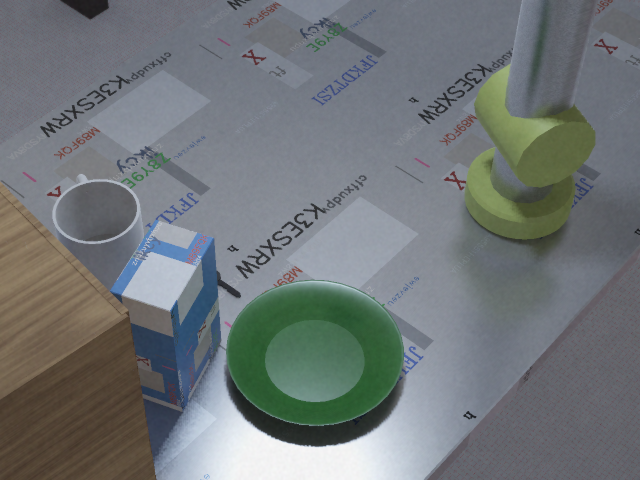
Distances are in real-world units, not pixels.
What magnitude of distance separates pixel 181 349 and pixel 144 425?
200 millimetres

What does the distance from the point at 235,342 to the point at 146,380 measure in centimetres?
10.1

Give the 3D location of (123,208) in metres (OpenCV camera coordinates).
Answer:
(-0.207, -0.033, 1.265)

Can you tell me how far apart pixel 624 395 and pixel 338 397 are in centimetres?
97.1

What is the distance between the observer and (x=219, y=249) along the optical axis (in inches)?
51.11

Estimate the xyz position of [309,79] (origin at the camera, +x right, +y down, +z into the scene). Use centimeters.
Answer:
(-1.3, -19.8, 147.9)

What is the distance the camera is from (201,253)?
108.3cm

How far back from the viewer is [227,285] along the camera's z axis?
1.262 meters

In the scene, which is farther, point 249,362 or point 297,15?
point 297,15

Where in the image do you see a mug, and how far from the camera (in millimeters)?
(99, 221), 1287 millimeters

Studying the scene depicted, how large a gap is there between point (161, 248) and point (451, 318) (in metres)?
0.330

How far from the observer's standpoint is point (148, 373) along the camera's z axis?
113.2 cm

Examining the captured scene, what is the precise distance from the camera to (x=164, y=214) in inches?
52.34

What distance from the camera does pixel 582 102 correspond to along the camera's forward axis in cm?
146.3

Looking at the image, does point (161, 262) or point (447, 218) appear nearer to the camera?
point (161, 262)

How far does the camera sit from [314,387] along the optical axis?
1.180 metres

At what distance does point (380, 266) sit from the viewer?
128.7 centimetres
